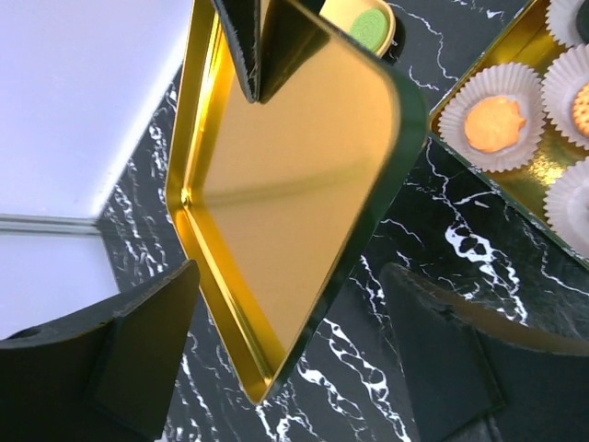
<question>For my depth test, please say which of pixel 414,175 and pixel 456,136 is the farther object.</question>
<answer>Pixel 414,175</answer>
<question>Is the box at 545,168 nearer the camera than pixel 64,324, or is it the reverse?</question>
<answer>Pixel 64,324</answer>
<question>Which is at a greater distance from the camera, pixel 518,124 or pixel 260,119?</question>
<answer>Pixel 518,124</answer>
